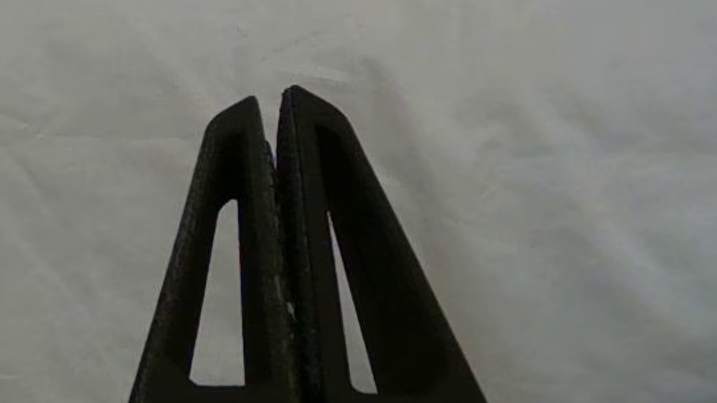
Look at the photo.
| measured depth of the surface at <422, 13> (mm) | 464 |
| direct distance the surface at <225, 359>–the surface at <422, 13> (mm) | 210 |
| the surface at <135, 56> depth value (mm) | 454 |
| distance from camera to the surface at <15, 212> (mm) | 452 |
